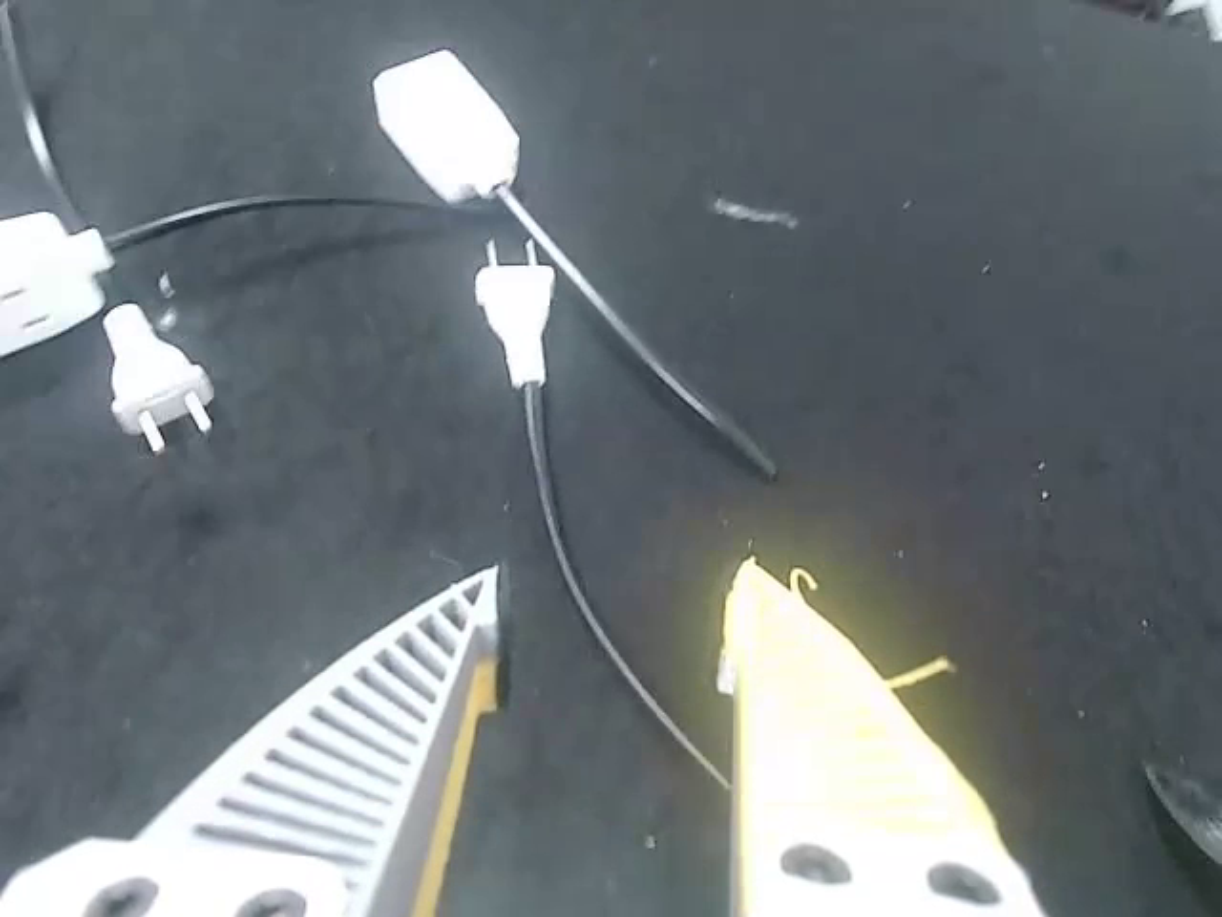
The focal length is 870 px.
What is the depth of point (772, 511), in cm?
24.7
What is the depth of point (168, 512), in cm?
22.6
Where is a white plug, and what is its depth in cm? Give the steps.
Position in the image: (440, 115)
Edges: (407, 157), (489, 95)
Apparent size = √((489 - 407)² + (157 - 95)²) = 103 px
Actual size ≈ 3.4 cm
Distance from the camera = focal length · actual size / apparent size = 870 · 3.4 / 103 = 28.7 cm
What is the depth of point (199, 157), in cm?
28.4
